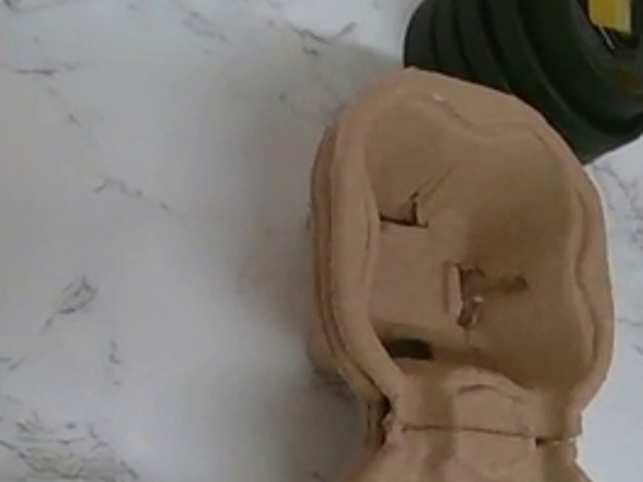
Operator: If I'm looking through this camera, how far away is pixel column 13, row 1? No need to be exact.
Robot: approximately 0.29 m
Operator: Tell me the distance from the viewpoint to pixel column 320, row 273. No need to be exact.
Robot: approximately 0.27 m
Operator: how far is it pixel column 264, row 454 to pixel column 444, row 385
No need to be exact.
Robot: approximately 0.06 m
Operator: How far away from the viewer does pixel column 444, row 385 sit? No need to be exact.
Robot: approximately 0.27 m
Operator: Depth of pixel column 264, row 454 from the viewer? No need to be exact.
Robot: approximately 0.29 m
